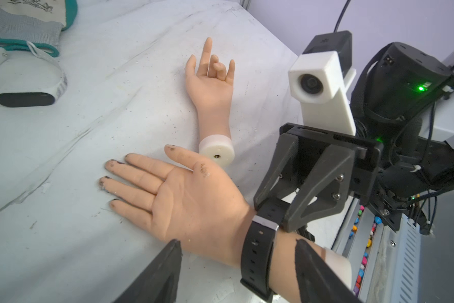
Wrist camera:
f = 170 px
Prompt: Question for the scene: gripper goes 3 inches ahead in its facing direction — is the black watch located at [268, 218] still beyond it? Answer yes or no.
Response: No

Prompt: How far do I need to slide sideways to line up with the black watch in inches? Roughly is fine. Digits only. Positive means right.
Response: +1

